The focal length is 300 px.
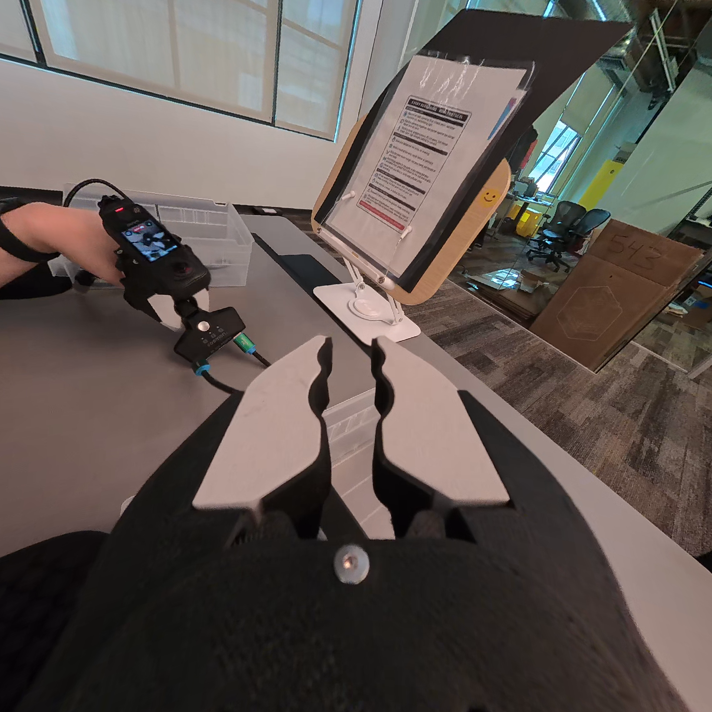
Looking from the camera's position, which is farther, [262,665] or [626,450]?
[626,450]

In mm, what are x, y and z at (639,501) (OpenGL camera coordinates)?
(1354, -698, -1428)

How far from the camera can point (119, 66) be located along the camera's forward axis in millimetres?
2049

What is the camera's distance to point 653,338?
11.169ft

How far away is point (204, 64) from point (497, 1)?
349.3cm

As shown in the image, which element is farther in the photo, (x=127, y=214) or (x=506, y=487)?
(x=127, y=214)

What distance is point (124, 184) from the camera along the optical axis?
2368mm

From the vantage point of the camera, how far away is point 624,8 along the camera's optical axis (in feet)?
11.472

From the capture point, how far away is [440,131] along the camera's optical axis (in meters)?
0.441

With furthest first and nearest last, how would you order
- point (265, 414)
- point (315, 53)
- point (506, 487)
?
point (315, 53), point (265, 414), point (506, 487)

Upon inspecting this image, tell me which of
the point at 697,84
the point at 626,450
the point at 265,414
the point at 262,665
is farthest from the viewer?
the point at 697,84

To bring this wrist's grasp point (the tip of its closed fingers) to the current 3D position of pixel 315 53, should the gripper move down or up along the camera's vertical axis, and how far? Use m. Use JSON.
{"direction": "up", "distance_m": 2.702}

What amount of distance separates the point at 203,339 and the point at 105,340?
0.448 ft

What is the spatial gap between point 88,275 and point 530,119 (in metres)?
0.639

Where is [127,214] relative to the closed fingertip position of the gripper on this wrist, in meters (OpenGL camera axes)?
(-0.237, 0.140, -0.166)

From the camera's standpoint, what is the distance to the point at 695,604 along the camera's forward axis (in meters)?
0.357

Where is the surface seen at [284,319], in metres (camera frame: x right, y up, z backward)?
(-0.136, 0.069, -0.569)

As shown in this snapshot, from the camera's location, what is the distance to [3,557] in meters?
0.223

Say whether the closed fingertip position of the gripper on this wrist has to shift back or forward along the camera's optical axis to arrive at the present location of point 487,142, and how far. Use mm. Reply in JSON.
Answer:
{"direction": "forward", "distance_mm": 249}

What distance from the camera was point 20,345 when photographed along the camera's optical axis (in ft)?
1.245

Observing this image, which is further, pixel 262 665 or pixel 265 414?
pixel 265 414

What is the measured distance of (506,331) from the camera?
8.224ft

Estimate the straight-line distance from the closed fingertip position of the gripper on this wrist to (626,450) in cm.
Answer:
225.4

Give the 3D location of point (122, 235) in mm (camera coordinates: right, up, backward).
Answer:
(-236, 122, -302)

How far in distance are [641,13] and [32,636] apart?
677.1cm

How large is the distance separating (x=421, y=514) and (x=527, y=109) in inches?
20.27

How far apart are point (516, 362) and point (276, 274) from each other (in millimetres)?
1997
